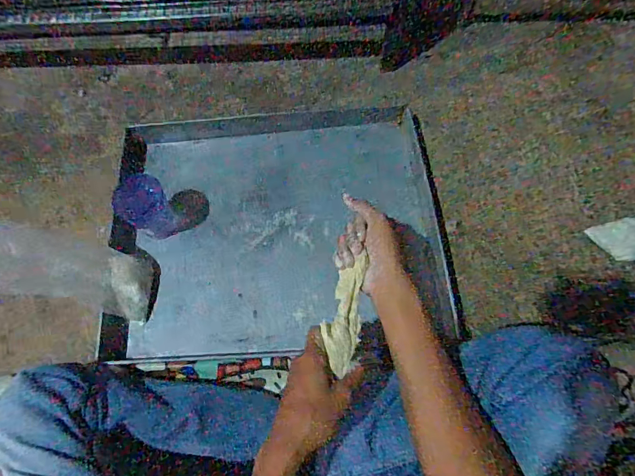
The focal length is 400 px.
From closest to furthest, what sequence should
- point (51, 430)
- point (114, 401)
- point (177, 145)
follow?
point (51, 430) < point (114, 401) < point (177, 145)

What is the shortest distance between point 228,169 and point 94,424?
43.4cm

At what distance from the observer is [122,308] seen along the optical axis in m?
0.578

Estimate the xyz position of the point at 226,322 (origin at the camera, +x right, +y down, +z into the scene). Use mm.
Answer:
(-143, 133, 608)

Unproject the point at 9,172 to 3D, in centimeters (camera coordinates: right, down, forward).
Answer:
(-41.2, -8.7, 49.3)

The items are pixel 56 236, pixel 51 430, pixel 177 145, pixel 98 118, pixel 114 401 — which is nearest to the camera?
pixel 51 430

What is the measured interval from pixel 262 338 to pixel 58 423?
0.915 ft

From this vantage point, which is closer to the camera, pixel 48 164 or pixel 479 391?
pixel 479 391

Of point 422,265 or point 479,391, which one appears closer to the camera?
point 479,391

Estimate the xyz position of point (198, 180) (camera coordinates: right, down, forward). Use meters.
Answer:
(-0.210, -0.102, 0.682)

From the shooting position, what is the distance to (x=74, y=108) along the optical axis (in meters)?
0.567

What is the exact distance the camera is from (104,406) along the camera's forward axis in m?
0.456

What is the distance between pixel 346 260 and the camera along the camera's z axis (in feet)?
1.537

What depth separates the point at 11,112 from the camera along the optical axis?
49.5 centimetres

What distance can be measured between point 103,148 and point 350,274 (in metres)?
0.447

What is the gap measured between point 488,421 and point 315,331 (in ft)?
0.626

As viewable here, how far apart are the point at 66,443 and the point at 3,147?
0.382m

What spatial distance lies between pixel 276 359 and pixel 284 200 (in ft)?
0.872

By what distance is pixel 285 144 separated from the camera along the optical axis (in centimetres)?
69.2

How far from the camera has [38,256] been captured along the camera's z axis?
1.673ft

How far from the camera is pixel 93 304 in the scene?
553 millimetres

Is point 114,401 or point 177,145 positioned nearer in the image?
point 114,401

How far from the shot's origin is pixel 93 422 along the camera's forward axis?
0.436 m
